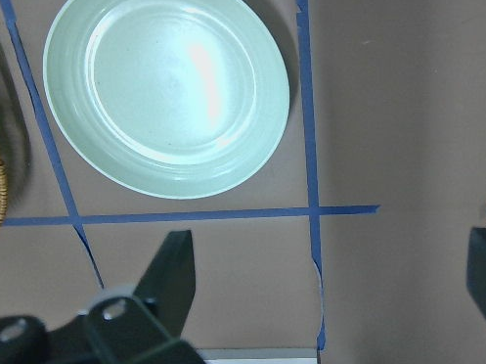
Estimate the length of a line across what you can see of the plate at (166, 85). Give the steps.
True span: about 19.4 cm
Edges: (59, 11), (272, 153)
Apparent span = sqrt((272 - 59)^2 + (153 - 11)^2) = 256 px
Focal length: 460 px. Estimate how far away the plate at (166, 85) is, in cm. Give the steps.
Distance = focal length * true span / apparent span = 460 * 19.4 / 256 = 34.9 cm
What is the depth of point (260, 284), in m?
0.480
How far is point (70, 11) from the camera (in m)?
0.341
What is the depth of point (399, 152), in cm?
40.8
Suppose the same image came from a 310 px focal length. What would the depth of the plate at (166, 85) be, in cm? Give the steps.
Distance = focal length * true span / apparent span = 310 * 19.4 / 256 = 23.5 cm
